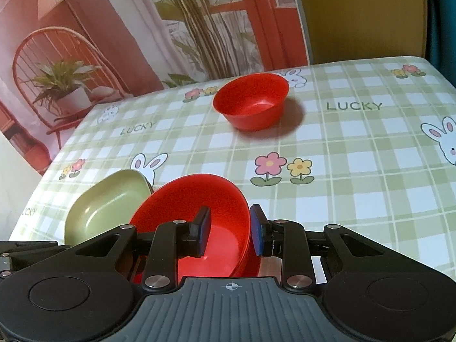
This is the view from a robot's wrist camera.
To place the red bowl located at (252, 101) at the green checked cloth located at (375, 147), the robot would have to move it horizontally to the right in the image.
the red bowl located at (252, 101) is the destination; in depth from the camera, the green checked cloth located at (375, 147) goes farther
